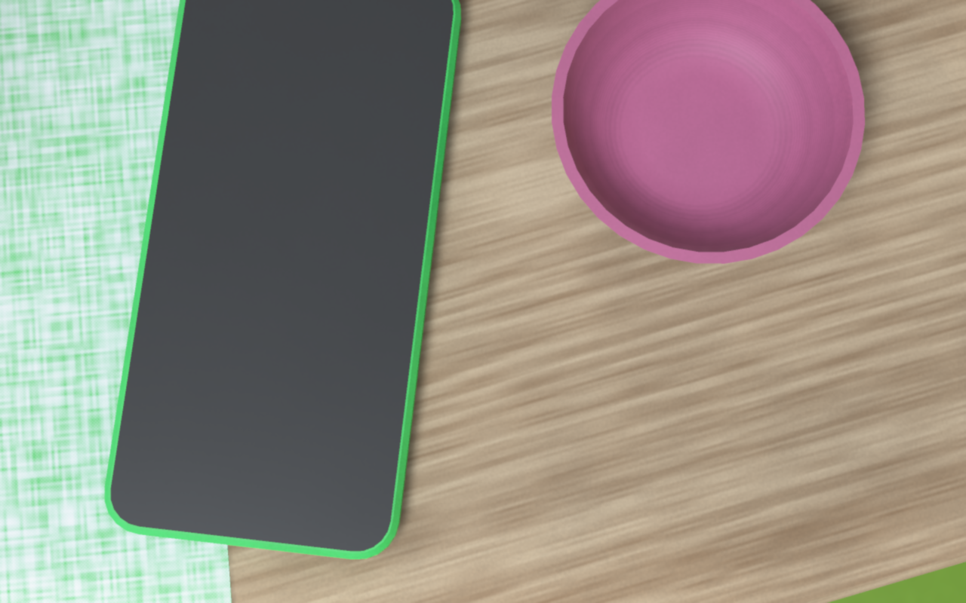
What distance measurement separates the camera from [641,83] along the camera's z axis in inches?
16.54

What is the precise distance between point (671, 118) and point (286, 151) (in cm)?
10.4

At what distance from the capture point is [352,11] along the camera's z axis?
41.8 cm

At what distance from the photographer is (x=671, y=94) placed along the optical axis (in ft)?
1.377

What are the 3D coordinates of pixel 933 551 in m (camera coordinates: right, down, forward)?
(0.117, 0.065, 0.404)

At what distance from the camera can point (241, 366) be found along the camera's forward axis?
402mm

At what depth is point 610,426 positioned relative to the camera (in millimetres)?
409

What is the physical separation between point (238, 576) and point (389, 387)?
0.063 metres

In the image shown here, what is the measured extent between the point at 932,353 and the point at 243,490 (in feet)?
0.607

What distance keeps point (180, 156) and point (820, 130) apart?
17.0cm

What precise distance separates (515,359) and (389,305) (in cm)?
3.7

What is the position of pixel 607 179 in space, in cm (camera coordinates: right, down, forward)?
(3.3, -3.2, 41.0)

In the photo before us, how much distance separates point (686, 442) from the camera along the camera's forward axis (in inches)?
16.07

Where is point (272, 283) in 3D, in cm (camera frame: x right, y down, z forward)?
(-5.5, -0.5, 40.6)

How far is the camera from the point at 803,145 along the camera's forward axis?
413 mm

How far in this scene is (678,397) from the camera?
410mm

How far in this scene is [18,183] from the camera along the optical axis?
1.373 ft

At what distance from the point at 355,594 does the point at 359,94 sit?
0.132 m
